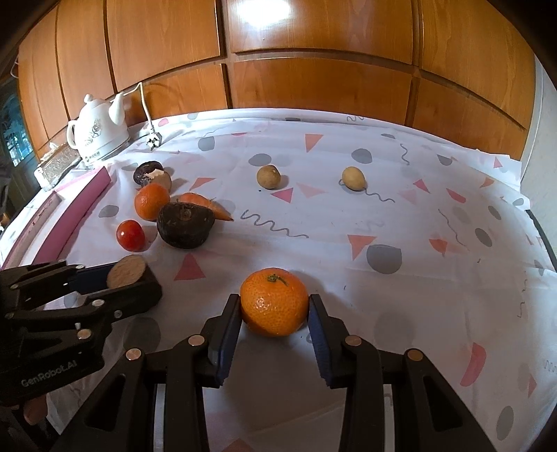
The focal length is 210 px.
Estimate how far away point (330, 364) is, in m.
0.068
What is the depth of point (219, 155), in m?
0.289
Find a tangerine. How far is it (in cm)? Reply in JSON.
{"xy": [274, 300], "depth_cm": 10.4}
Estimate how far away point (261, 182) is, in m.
0.221
